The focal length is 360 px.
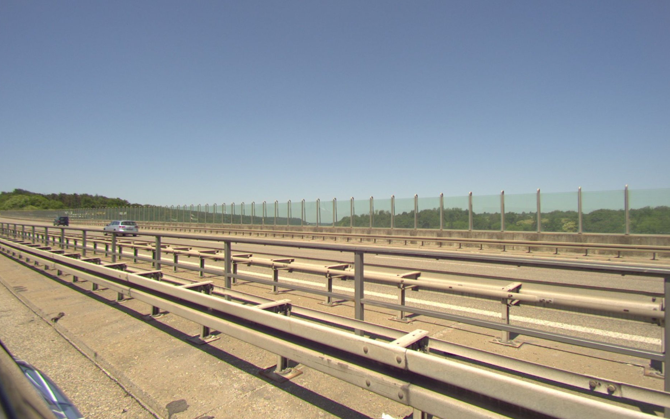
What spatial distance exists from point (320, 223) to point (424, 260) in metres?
17.8

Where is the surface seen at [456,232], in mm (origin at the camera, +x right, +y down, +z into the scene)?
(8119, 1520, 24140)

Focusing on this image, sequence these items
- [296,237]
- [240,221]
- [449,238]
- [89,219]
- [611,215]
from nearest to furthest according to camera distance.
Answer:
[611,215], [449,238], [296,237], [240,221], [89,219]

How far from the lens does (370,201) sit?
94.9 feet

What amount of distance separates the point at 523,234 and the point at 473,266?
9.60m

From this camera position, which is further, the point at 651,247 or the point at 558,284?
the point at 651,247

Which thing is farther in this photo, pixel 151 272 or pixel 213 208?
pixel 213 208

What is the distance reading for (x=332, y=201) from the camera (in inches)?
1241

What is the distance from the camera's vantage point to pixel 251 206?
39394mm

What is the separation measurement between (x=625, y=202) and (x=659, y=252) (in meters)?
2.95

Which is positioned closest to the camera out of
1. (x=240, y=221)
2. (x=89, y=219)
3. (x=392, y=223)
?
(x=392, y=223)

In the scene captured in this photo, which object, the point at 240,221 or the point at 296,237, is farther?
the point at 240,221

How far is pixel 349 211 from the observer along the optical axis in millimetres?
30128

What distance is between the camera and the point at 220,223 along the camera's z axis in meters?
43.8

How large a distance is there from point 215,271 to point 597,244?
19.2m

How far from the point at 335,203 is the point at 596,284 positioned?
76.4 ft

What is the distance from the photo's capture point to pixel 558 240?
794 inches

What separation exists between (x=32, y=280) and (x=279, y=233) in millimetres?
27971

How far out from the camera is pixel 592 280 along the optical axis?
10.1m

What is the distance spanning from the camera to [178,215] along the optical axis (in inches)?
2028

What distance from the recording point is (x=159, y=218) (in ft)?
181

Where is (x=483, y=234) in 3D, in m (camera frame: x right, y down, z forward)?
(9.42, 1.54, 22.88)

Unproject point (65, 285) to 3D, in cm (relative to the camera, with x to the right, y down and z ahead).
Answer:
(-559, 152, 744)
